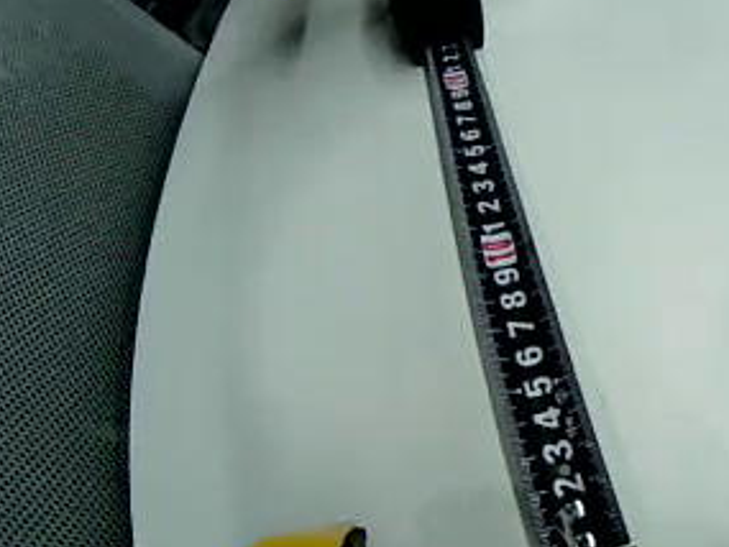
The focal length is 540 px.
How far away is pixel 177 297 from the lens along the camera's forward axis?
250mm

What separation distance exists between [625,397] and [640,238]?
57 mm

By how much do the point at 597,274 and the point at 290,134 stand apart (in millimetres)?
177

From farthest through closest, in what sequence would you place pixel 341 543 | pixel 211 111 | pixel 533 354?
pixel 211 111 → pixel 533 354 → pixel 341 543

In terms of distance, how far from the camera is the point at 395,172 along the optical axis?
22.9 cm

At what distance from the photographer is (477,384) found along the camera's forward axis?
166 millimetres

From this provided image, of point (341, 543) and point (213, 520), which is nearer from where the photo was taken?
point (341, 543)

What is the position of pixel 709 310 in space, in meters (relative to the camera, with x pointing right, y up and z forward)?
(0.105, -0.012, 0.143)

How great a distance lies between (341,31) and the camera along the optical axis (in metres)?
0.318

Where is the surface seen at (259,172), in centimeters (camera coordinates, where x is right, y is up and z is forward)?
(-5.5, 4.9, 27.0)

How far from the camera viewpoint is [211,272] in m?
0.247

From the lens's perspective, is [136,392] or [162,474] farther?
[136,392]

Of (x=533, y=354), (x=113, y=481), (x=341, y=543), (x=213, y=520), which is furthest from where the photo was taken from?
(x=113, y=481)

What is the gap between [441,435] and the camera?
0.162m

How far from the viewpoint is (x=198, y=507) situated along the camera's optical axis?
0.189 m

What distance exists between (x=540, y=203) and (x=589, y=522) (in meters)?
0.116

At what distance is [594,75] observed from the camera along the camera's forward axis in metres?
0.214

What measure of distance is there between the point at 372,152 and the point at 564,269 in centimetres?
10.8

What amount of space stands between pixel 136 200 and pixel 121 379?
113mm

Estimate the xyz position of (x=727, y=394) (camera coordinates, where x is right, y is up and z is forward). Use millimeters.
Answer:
(102, -36, 128)

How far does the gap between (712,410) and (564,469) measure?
0.160 ft

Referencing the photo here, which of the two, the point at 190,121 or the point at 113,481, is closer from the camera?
the point at 113,481

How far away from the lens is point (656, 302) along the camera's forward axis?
0.499 feet
